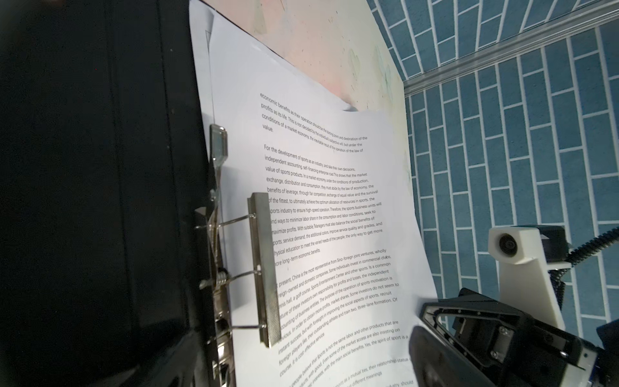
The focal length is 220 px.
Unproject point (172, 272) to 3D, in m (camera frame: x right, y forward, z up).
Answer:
(-0.054, 0.090, -0.024)

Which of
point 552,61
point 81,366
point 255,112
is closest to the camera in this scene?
point 81,366

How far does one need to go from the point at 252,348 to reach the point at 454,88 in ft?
2.61

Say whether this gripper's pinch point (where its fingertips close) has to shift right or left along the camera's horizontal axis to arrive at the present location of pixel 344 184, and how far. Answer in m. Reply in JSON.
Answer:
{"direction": "right", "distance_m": 0.046}

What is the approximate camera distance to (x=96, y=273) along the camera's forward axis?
72 mm

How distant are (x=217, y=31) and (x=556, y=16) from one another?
0.78 metres

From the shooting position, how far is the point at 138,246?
8.2 cm

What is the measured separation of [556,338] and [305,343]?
0.19 meters

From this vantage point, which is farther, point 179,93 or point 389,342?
point 389,342

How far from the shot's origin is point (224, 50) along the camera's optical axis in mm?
126

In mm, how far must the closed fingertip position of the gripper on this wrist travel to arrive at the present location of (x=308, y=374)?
86

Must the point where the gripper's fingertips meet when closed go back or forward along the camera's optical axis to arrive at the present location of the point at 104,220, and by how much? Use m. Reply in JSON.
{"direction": "back", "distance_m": 0.019}

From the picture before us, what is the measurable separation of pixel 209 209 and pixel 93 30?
0.239 ft

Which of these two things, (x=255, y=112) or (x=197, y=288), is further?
(x=255, y=112)

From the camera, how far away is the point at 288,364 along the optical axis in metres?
0.14

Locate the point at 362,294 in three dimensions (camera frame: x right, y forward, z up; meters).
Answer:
(0.057, 0.205, -0.075)

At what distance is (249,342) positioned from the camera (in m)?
0.12

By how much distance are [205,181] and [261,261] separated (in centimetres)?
4.7

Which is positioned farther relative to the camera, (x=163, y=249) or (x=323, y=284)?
(x=323, y=284)

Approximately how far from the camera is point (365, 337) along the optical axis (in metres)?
0.19

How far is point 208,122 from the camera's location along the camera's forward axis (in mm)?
113

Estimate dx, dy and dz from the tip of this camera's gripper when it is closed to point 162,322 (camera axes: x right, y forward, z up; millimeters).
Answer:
(-54, -9, 10)

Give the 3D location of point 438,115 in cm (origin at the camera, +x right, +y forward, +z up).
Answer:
(41.2, 64.5, 26.2)

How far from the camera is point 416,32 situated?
499 mm

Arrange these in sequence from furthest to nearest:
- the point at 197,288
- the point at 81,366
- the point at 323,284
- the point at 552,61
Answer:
the point at 552,61
the point at 323,284
the point at 197,288
the point at 81,366

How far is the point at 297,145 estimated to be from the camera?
7.00 inches

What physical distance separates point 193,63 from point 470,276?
751 mm
